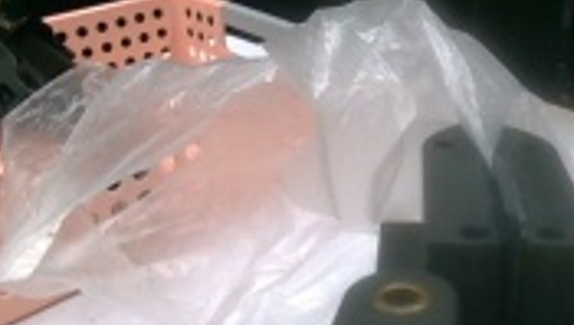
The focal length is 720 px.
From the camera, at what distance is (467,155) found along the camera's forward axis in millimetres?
110

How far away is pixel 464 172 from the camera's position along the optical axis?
10.0 centimetres

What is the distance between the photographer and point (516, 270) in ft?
0.258

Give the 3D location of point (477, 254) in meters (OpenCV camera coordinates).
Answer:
(0.022, 0.011, 0.080)

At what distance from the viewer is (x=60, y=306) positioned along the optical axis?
0.376 meters

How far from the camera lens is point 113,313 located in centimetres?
36.6

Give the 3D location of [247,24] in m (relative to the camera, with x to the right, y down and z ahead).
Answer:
(-0.026, -0.098, 0.521)

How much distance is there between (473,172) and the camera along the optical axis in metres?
0.100

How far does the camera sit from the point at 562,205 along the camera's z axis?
0.085 m

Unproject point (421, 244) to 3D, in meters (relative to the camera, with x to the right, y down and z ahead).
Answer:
(0.016, 0.010, 0.085)

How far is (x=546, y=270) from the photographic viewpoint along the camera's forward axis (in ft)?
0.251

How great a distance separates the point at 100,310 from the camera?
1.215 ft
